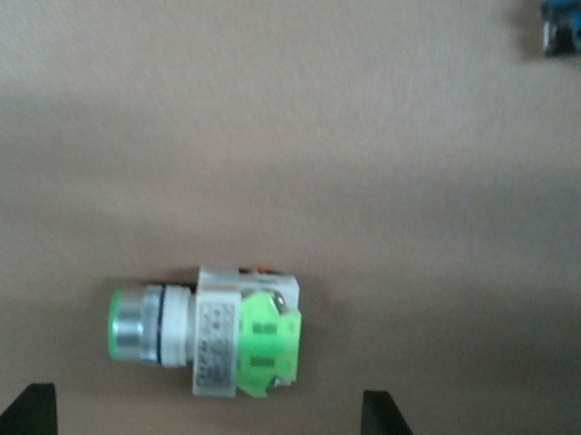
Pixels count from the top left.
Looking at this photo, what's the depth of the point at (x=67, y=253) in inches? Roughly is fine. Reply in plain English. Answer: I'd estimate 7 inches.
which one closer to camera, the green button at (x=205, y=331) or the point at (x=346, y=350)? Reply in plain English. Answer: Should be the green button at (x=205, y=331).
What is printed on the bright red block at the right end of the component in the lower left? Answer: That block is bright green rather than red, and no print on it can be read clearly.
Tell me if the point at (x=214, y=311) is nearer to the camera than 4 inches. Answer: No
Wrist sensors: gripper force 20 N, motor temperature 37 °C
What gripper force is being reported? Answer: The reported gripper force is 20 N.
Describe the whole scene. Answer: A push-button switch with a silver collar and green and white parts lies on its side on a plain brownish surface. Part of a blue and black object shows in the top right corner, and two dark gripper tips poke in along the bottom edge.
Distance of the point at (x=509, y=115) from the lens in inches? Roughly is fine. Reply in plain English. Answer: The camera is 8 inches from the point at (x=509, y=115).
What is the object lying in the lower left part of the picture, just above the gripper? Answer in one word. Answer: Button
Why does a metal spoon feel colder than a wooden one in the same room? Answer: Metal conducts heat away from your hand faster than wood does, so it feels colder even at the same temperature.
